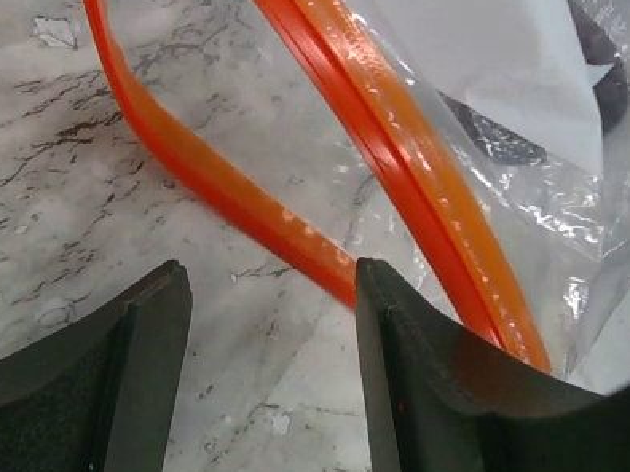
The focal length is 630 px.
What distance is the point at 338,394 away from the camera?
198 mm

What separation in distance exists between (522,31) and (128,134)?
0.171 metres

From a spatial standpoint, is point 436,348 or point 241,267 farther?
point 241,267

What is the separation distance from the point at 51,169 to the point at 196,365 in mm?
64

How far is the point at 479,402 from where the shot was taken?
0.067 m

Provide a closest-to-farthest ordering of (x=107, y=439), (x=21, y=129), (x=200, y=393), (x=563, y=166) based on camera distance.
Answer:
(x=107, y=439), (x=21, y=129), (x=200, y=393), (x=563, y=166)

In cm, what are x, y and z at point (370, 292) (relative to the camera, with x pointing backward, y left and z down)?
(-12.4, -1.1, 1.1)

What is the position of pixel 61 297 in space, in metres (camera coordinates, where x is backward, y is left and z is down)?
(-0.150, 0.061, 0.015)

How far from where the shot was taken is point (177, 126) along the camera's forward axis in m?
0.167

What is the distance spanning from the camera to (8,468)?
5.8 centimetres

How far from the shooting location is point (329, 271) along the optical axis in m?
0.193

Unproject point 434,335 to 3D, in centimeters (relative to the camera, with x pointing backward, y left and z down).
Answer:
(-9.6, -1.8, 1.5)

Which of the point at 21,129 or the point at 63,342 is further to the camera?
the point at 21,129

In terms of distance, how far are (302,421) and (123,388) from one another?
10.5 cm

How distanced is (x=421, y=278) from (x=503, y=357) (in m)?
0.130

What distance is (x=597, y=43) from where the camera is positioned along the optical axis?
11.46 inches

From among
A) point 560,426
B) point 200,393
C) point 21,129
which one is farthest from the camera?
point 200,393

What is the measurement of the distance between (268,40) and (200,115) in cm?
3.3

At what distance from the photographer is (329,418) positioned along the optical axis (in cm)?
19.6

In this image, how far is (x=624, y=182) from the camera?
0.296m

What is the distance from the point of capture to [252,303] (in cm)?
18.1

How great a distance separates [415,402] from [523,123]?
193mm

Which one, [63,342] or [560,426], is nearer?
[560,426]
